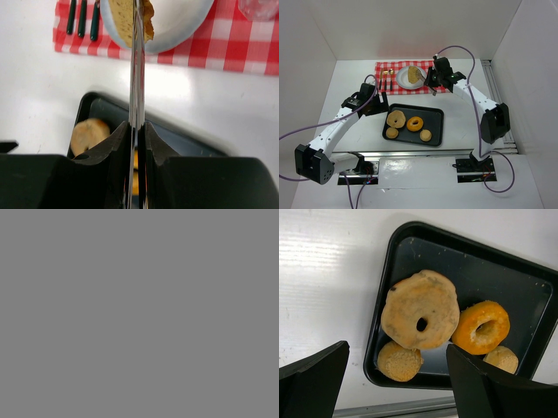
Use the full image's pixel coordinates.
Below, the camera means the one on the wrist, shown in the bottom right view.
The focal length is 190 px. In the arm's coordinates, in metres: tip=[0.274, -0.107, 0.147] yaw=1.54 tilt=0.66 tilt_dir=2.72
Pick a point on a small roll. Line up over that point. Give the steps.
Small roll: at (398, 361)
Where the gripper would land: (376, 314)
Gap right in the image ≈ 0.029 m
Gap up in the image ≈ -0.066 m
Image right, in the arm's axes = (cos(yaw), sin(yaw)) = (cos(1.54), sin(1.54)) = (0.031, 1.000)
Image up, in the arm's axes = (-sin(yaw), cos(yaw)) = (-1.000, 0.031)
Move = gap right × image right + gap up × image up = 0.029 × (0.031, 1.000) + (-0.066) × (-1.000, 0.031) = (0.067, 0.027) m
Goal = tip + move = (0.274, -0.107) + (0.067, 0.027) = (0.341, -0.080) m
Distance to move = √(0.067² + 0.027²) = 0.072 m
Already lined up (within 0.02 m)? 0.072 ≥ 0.02, so no
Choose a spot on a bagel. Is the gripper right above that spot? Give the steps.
Bagel: at (421, 323)
Where the gripper would land: (376, 314)
Gap right in the image ≈ 0.061 m
Gap up in the image ≈ -0.014 m
Image right, in the arm's axes = (cos(yaw), sin(yaw)) = (cos(1.54), sin(1.54)) = (0.031, 1.000)
Image up, in the arm's axes = (-sin(yaw), cos(yaw)) = (-1.000, 0.031)
Move = gap right × image right + gap up × image up = 0.061 × (0.031, 1.000) + (-0.014) × (-1.000, 0.031) = (0.016, 0.061) m
Goal = tip + move = (0.274, -0.107) + (0.016, 0.061) = (0.290, -0.046) m
Distance to move = √(0.016² + 0.061²) = 0.063 m
Lined up (within 0.02 m)? 0.063 ≥ 0.02, so no
